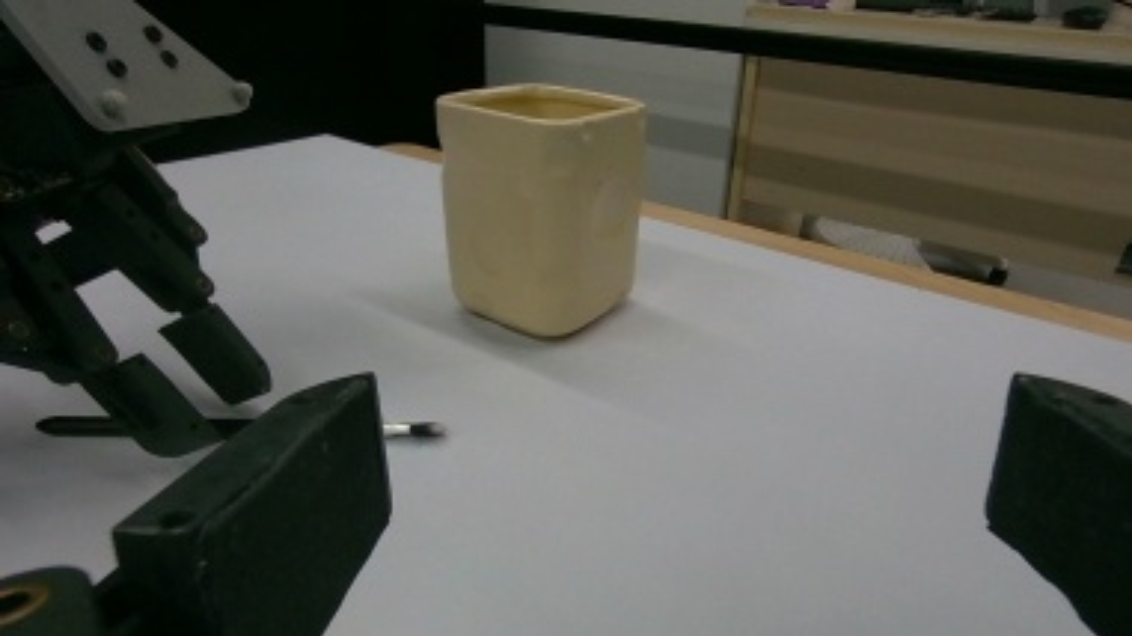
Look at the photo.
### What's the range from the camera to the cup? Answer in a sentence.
It's roughly 10.8 inches from the lens.

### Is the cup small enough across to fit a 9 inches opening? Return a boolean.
True

